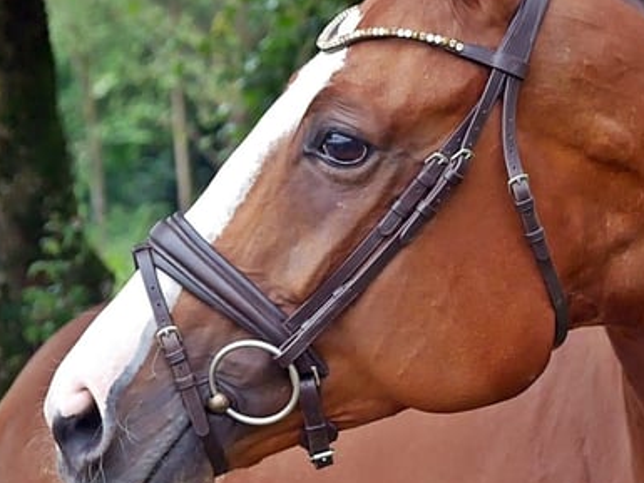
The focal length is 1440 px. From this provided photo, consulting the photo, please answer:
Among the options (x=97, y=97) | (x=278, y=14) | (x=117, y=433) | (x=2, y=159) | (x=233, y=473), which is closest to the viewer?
(x=117, y=433)

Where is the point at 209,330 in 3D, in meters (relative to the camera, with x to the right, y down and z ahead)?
(-0.17, 0.13, 2.16)

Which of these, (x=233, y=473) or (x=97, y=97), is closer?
(x=233, y=473)

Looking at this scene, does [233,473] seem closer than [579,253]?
No

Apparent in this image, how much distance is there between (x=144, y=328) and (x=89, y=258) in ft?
12.9

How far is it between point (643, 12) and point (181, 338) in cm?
93

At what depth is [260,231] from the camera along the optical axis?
7.08ft

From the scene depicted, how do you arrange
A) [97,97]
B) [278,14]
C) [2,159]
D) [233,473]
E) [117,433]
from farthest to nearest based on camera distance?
[97,97]
[278,14]
[2,159]
[233,473]
[117,433]

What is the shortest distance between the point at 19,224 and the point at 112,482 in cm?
396

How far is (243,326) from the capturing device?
7.06 feet

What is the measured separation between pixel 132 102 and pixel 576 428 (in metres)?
29.3

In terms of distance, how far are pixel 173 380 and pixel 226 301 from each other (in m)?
0.14

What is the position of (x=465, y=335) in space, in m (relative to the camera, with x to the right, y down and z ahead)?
(0.22, 0.14, 2.20)

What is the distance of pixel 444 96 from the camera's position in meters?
2.18

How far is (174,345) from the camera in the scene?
7.00 ft

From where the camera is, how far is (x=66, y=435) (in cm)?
214

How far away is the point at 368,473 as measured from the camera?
116 inches

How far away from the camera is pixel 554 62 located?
87.3 inches

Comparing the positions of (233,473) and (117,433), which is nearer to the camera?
(117,433)

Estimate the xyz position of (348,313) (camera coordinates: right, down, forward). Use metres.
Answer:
(0.04, 0.11, 2.18)

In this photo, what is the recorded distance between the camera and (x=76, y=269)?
5.93 m

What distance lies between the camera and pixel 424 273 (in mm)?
2192

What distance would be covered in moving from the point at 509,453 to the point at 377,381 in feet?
1.89
